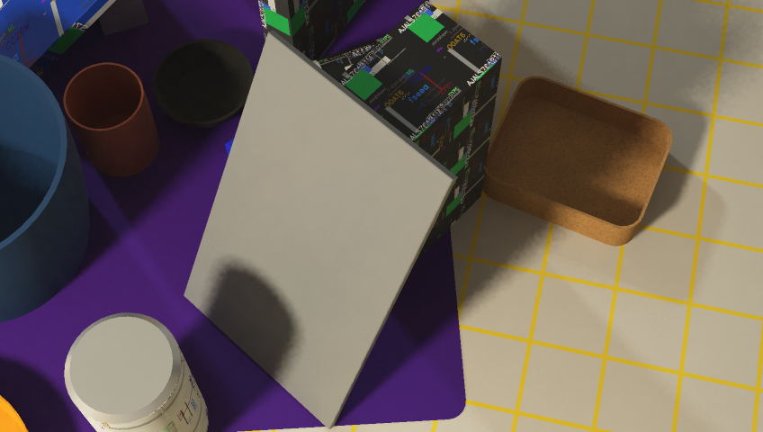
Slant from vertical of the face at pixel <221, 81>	90°
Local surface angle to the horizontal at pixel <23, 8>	41°
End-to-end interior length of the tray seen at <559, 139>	113 mm
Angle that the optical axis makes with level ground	64°
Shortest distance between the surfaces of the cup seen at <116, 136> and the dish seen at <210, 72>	8 mm
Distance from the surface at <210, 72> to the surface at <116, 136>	114 mm
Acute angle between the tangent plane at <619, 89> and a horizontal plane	0°
